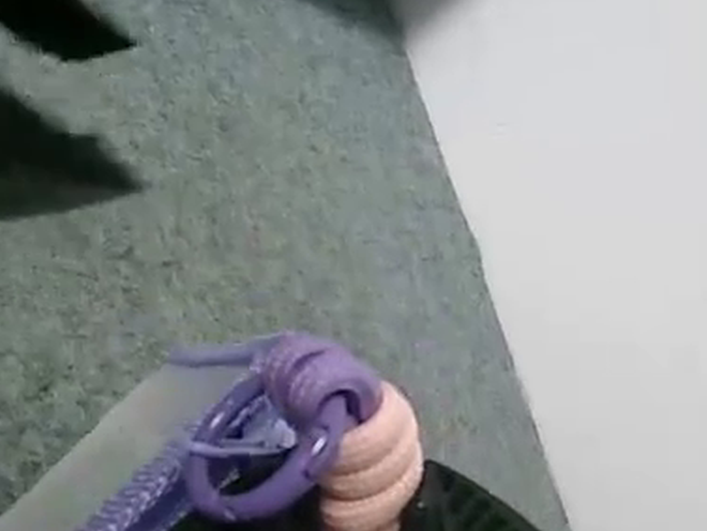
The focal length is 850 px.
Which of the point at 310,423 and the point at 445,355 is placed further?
the point at 445,355

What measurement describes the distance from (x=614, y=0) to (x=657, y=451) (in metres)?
0.253

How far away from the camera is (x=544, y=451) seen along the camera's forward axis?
51.7 cm

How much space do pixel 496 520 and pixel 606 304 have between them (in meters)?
0.396

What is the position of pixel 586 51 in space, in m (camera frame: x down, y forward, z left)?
(-0.122, 0.488, -0.133)

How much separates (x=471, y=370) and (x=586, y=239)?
105 mm

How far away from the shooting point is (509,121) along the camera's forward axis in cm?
52.5

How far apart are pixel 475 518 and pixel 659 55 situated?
403 millimetres

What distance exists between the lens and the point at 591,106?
48.7cm

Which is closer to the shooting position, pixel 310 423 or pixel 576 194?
pixel 310 423

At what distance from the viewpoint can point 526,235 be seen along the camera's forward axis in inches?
20.47

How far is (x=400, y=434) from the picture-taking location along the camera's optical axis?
124 millimetres

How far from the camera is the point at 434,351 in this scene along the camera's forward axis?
509mm

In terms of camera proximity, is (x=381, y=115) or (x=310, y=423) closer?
(x=310, y=423)

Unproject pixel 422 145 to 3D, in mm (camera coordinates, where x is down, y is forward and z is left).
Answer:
(-82, 582, -47)

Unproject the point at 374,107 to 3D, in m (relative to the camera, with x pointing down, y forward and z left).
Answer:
(-0.105, 0.572, -0.014)

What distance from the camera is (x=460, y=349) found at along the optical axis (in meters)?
0.519

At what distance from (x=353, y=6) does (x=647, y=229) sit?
26.3 centimetres

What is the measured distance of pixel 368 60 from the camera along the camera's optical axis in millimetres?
587

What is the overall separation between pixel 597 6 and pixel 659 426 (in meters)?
0.239

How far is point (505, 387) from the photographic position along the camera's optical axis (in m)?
0.528
